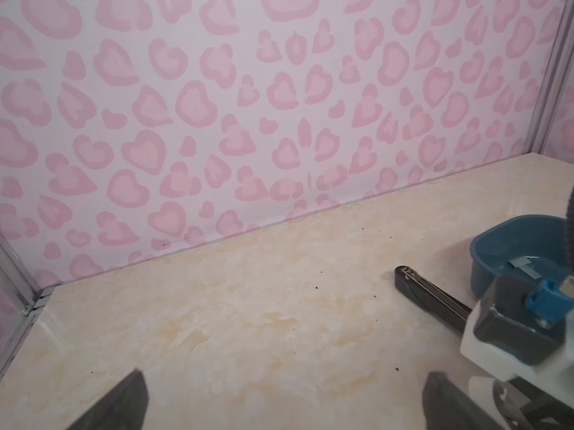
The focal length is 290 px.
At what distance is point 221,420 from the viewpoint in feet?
0.981

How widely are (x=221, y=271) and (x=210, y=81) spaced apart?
12.26 inches

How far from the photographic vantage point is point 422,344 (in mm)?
342

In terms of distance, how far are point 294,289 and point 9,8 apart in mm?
550

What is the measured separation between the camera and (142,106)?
48.8 cm

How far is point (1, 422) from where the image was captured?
32.6 cm

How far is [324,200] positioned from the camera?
662mm

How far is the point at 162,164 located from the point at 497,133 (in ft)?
2.556

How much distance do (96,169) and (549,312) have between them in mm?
605

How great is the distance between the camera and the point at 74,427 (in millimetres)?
68

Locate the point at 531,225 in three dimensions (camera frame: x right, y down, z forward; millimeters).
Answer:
(346, 14, 411)

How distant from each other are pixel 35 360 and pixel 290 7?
64.7 cm

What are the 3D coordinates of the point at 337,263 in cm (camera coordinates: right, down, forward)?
(8.4, 7.8, 48.3)

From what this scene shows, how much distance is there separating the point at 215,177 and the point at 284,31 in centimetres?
27.4

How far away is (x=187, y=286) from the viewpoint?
484mm

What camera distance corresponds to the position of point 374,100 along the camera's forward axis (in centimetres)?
59.9

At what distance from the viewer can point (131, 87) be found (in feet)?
1.553

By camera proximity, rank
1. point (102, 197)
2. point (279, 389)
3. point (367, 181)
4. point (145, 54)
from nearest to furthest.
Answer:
point (279, 389) < point (145, 54) < point (102, 197) < point (367, 181)

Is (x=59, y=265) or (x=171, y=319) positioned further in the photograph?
(x=59, y=265)

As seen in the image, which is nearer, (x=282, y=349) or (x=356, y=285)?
(x=282, y=349)

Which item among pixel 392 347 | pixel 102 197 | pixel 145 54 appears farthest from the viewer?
pixel 102 197

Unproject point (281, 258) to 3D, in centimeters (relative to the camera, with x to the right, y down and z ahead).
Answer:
(-1.2, 7.5, 51.2)

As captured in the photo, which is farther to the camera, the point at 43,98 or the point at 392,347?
the point at 43,98
